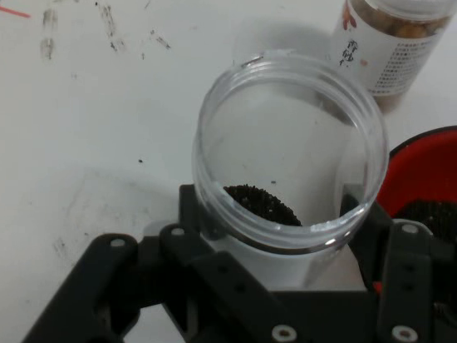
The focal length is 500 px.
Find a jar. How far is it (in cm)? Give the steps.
Position in the image: (400, 5)
Edges: (345, 2), (440, 36)
Size in the image = sqrt((440 - 345)^2 + (36 - 2)^2) = 101 px
Physical size: about 5.9 cm
Depth = focal length * physical size / size in the image = 500 * 5.9 / 101 = 29.2 cm
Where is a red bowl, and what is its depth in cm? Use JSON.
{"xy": [422, 165], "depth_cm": 30.2}
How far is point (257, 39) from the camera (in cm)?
40.5
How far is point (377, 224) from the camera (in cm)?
15.9
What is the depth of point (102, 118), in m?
0.372
